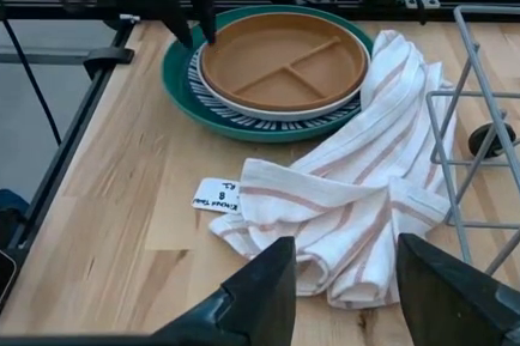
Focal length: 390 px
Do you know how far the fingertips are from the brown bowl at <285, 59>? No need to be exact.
0.39 metres
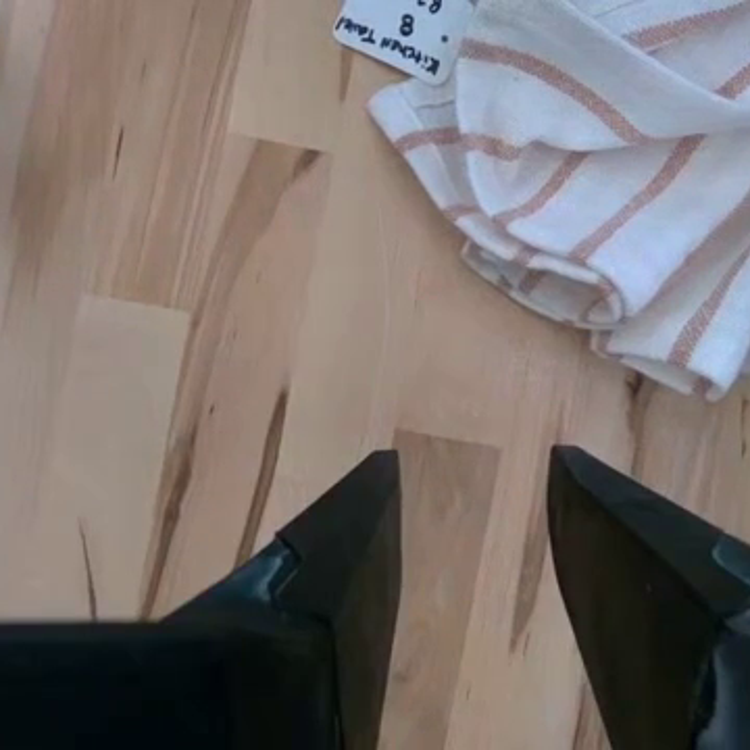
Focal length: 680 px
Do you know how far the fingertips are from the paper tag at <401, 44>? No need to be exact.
0.22 metres
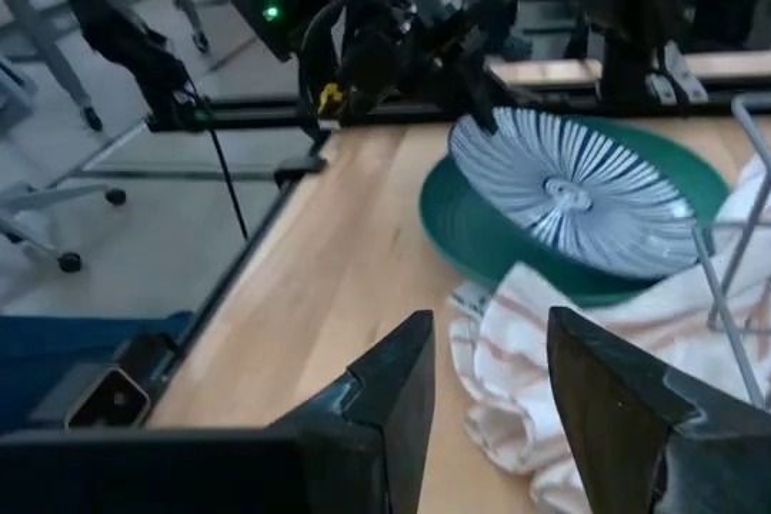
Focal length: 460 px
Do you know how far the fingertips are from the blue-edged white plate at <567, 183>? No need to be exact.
0.30 metres
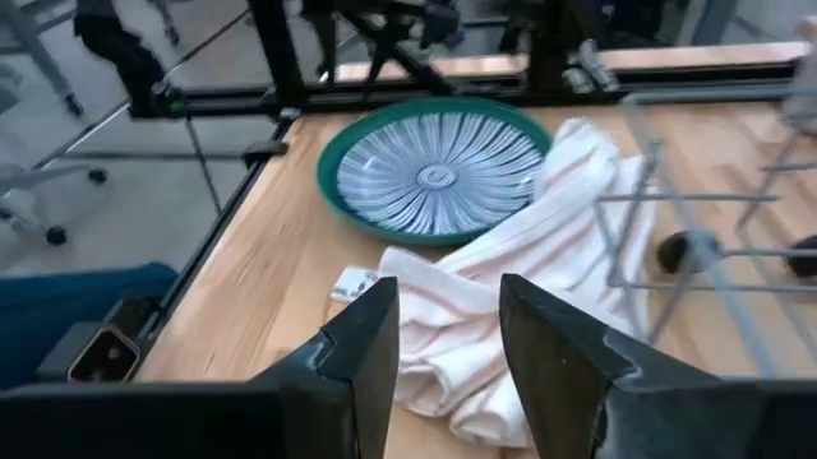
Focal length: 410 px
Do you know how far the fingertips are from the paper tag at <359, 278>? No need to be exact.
0.26 metres
